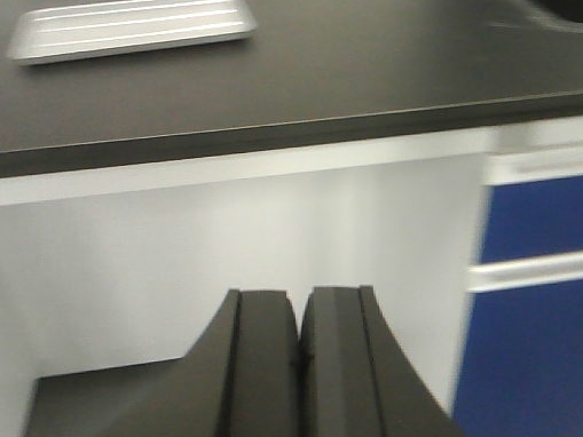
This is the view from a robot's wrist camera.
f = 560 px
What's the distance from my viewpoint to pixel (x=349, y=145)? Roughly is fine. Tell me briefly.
It's roughly 49 cm from the lens.
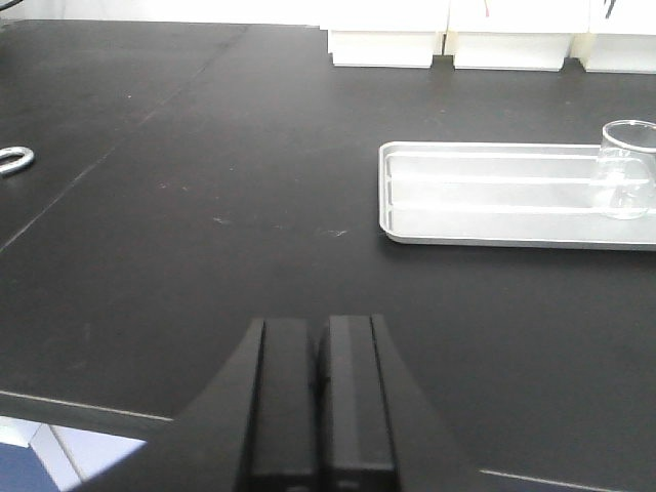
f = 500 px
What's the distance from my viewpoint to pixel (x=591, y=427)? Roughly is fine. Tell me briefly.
It's roughly 26 cm from the lens.
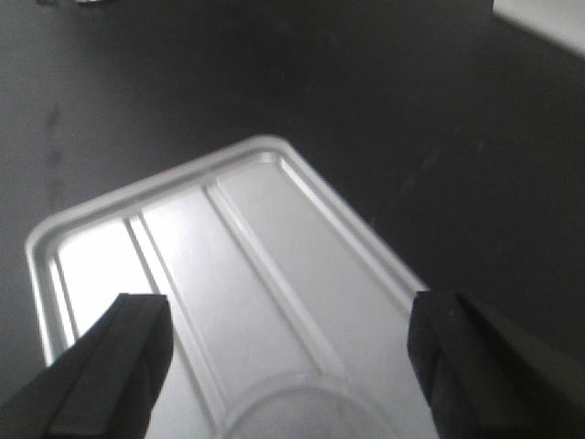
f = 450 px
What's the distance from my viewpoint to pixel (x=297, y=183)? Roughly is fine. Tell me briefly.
It's roughly 26 cm from the lens.
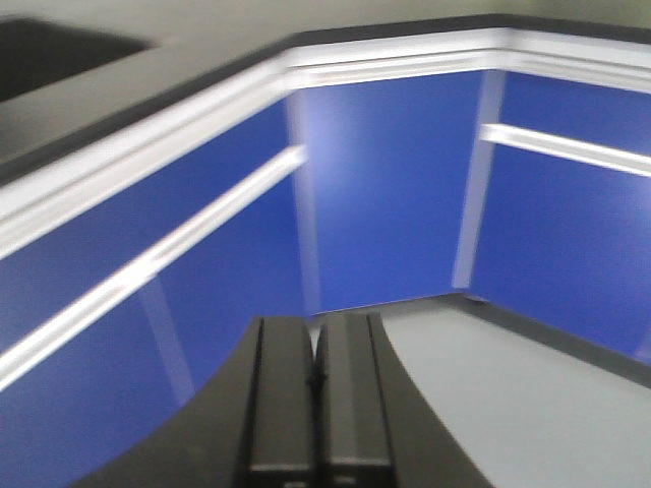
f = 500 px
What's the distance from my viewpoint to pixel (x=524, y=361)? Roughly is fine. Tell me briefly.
It's roughly 122 cm from the lens.
